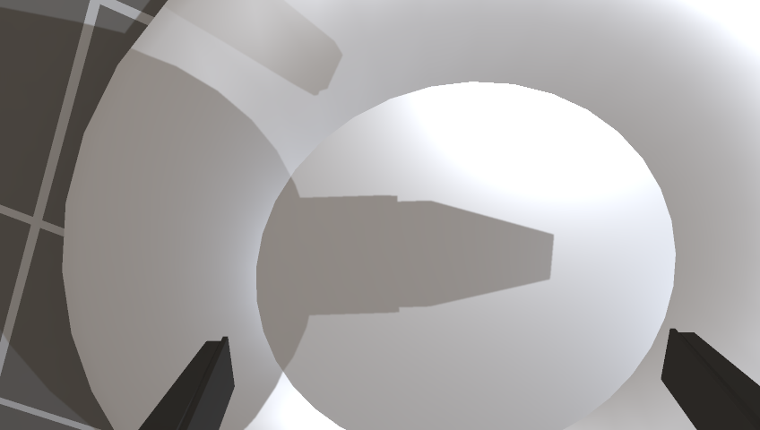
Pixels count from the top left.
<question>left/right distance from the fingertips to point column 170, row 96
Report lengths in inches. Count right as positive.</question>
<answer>-2.0</answer>
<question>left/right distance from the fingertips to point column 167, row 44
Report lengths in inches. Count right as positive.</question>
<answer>-2.0</answer>
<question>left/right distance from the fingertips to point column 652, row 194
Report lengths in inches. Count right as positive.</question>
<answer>1.9</answer>
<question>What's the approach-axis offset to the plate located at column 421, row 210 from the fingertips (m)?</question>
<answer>0.037</answer>
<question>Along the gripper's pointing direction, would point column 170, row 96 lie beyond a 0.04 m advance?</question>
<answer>no</answer>
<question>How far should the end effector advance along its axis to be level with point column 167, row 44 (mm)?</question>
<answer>25</answer>
